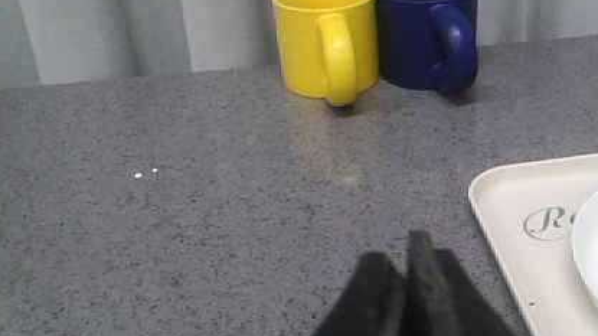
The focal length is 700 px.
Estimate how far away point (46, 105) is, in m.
0.617
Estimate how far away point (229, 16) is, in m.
0.654
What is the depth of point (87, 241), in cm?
44.1
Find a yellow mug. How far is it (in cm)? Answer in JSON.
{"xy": [326, 16], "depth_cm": 56.6}
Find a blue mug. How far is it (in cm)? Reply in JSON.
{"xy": [425, 9], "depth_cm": 57.3}
